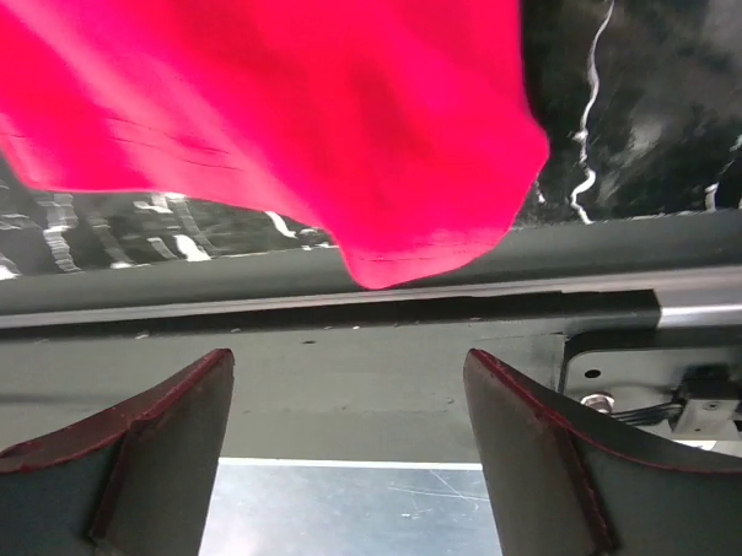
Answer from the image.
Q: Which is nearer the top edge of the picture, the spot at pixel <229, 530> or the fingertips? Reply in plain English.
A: The fingertips are nearer the top of the picture than the spot at pixel <229, 530>.
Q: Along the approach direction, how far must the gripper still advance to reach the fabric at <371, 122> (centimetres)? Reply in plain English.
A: About 4.5 cm, forward only.
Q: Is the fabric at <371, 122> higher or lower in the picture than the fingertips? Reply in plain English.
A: The fabric at <371, 122> is higher in the picture.
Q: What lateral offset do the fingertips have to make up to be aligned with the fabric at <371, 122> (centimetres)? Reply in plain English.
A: Probably 0.7 cm right.
